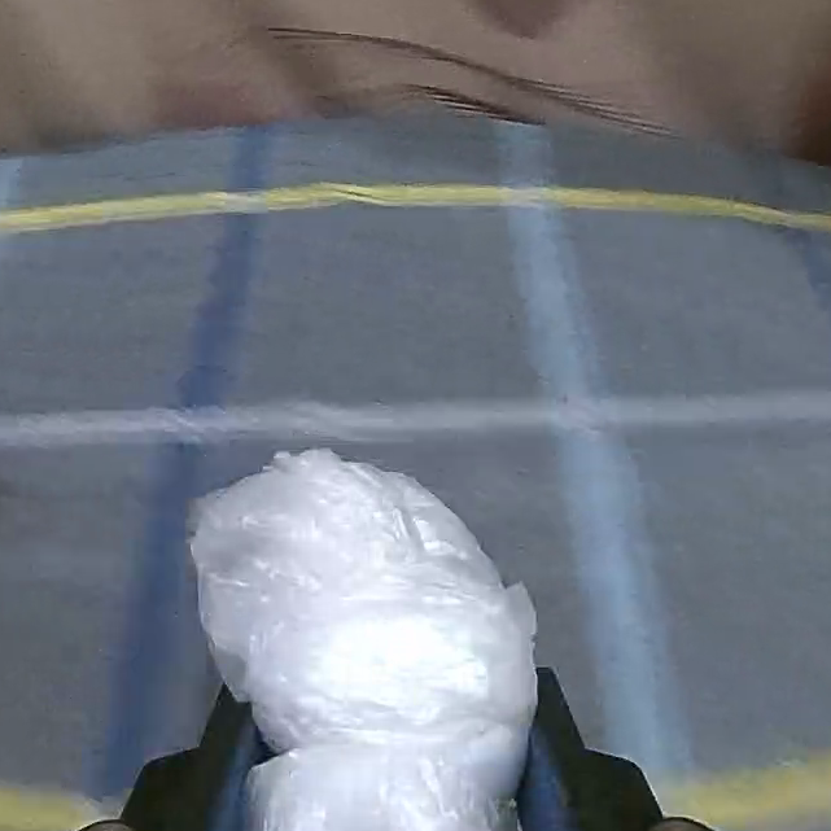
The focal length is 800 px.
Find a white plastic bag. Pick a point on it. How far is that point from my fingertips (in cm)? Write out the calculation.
Where the fingertips would meet: at (395, 707), depth ≈ 12.9 cm
White plastic bag: at (375, 638), depth ≈ 9.6 cm
Forward = object depth - fingertip depth = 9.6 - 12.9 = -3.3 cm
Right of the fingertips ≈ -0.3 cm
Down from the fingertips ≈ -1.8 cm
Distance = sqrt(forward^2 + right^2 + down^2) = sqrt((-3.3)^2 + (-0.3)^2 + (-1.8)^2) = 3.8 cm
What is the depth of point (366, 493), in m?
0.109
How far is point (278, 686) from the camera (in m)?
0.096
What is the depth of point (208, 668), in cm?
16.0
